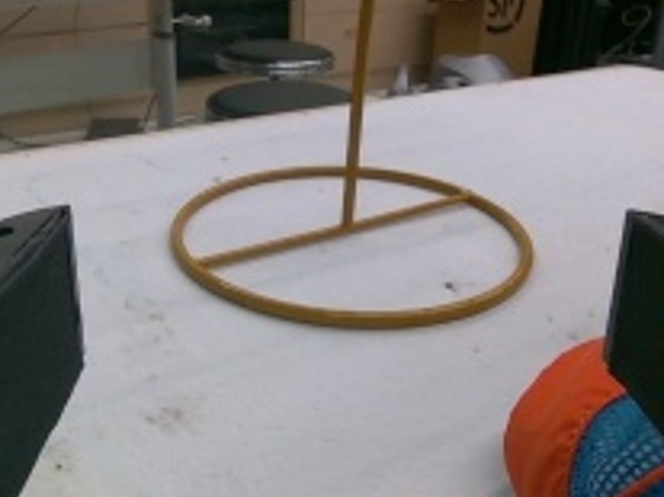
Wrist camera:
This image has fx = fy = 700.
**What's the depth to the cardboard box at pixel (505, 4)?**
2.88 metres

**What's the depth to pixel (444, 190)?**
0.38 metres

**What's the depth to pixel (65, 123)?**
2.50 metres

